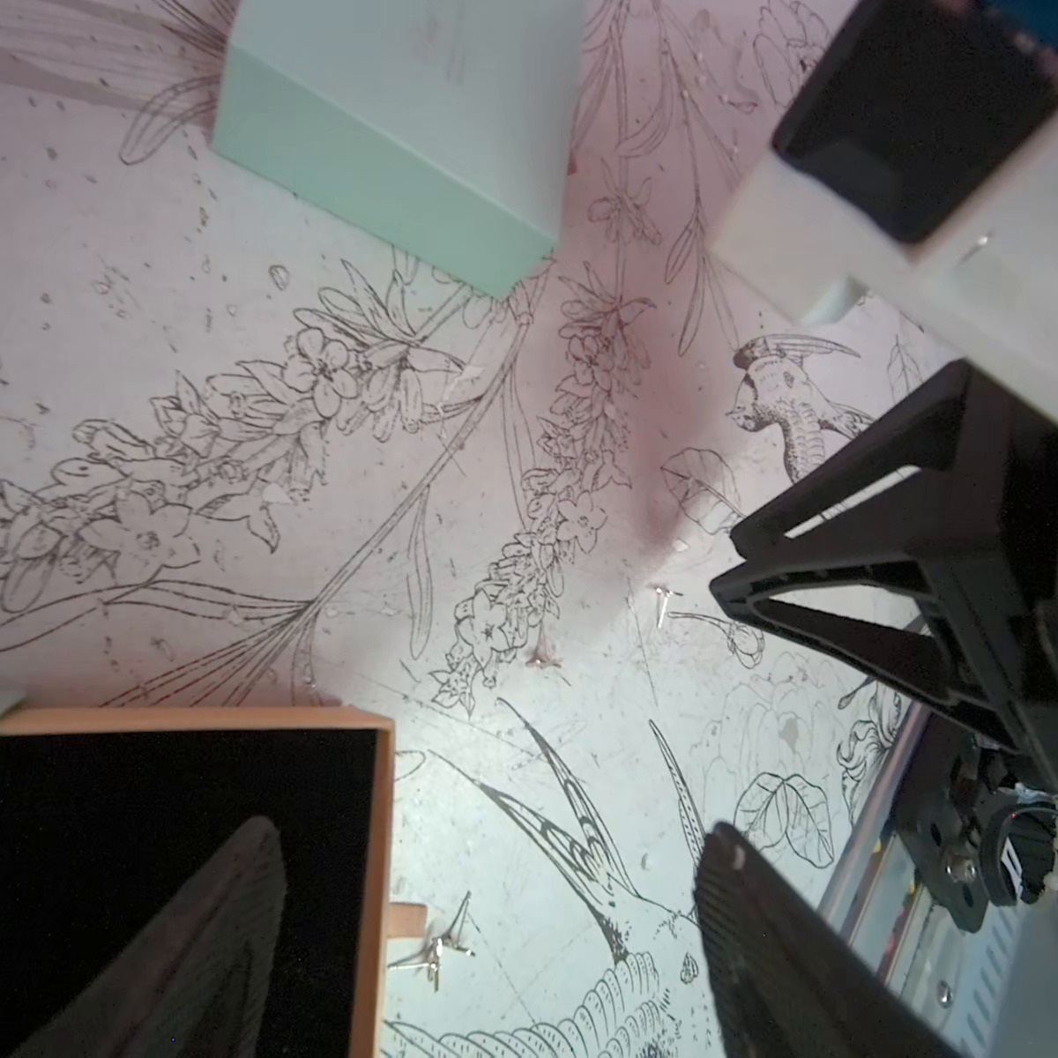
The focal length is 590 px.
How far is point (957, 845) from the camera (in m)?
0.277
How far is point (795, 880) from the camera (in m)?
0.236
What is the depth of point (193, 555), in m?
0.144
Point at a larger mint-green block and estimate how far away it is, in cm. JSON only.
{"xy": [401, 108], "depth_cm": 14.9}
